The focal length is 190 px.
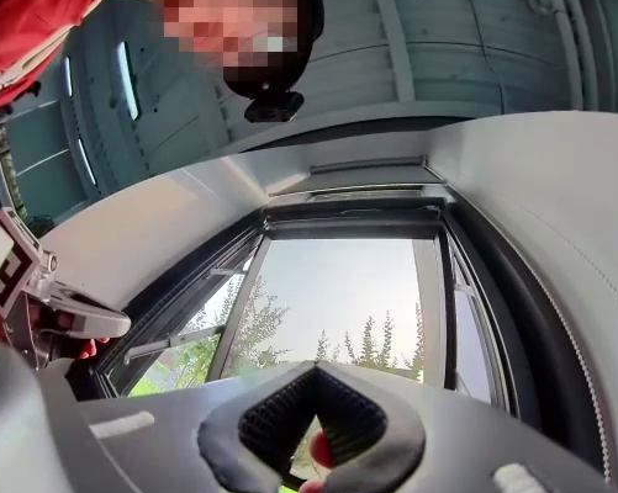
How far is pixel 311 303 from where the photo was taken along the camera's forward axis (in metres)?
0.568

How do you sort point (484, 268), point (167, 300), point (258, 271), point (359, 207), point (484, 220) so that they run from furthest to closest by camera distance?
point (258, 271) → point (359, 207) → point (167, 300) → point (484, 220) → point (484, 268)

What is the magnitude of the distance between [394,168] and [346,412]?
1.242 meters

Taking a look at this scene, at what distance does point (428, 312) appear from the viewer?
1.416 feet

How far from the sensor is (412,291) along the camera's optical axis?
1.595 ft

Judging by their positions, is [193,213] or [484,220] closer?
[484,220]

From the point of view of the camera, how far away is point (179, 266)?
1.530 ft

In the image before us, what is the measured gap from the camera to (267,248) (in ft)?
2.615

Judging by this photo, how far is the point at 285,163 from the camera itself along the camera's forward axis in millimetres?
1007

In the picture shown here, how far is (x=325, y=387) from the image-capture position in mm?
86

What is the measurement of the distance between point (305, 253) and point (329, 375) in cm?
62.2

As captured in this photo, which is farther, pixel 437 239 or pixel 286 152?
pixel 286 152

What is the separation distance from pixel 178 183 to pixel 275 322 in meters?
0.511

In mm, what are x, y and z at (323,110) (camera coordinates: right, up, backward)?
(116, 1138, -1414)

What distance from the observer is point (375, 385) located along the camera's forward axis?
0.071 metres

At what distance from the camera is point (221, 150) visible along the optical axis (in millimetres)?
1752

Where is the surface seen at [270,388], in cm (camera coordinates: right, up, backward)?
(-1.8, -6.4, -7.0)

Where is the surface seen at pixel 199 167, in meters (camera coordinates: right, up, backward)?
(-0.342, 0.256, -0.533)

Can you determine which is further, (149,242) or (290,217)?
(290,217)

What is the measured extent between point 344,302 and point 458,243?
340 millimetres

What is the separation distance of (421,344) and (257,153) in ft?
3.010

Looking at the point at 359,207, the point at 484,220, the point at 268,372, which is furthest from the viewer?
the point at 359,207

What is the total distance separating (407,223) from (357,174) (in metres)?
0.599
